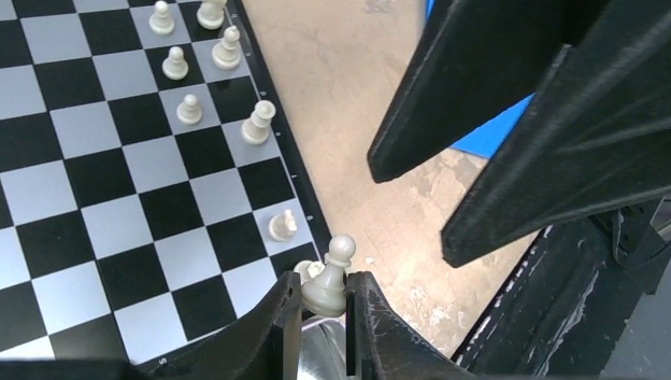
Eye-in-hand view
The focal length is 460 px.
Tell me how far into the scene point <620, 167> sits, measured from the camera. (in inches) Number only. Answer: 5
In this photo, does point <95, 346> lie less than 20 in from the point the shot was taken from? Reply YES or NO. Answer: YES.
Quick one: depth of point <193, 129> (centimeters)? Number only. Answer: 31
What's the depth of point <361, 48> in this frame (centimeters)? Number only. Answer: 39
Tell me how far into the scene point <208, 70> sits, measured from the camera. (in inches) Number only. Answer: 13
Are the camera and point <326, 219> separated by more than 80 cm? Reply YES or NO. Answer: NO.
